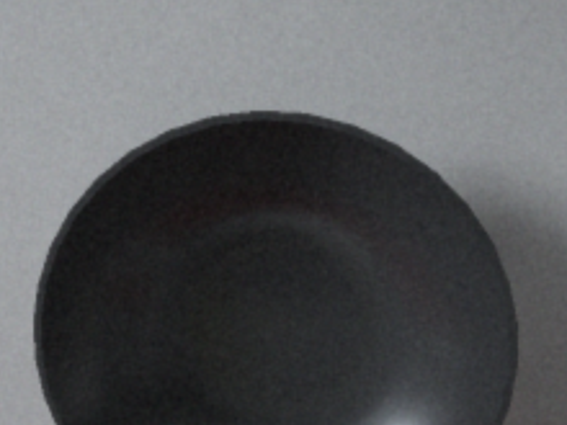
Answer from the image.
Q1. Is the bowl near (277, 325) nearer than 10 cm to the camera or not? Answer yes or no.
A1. No.

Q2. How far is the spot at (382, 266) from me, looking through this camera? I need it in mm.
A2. 213 mm or so.

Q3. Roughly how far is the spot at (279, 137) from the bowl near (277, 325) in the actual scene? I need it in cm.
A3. They're about 8.7 cm apart.

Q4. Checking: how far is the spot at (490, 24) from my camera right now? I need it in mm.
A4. Maybe 208 mm.

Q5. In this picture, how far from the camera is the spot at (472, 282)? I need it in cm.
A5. Roughly 18.7 cm from the viewpoint.

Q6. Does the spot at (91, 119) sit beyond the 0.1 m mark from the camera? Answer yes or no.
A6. Yes.

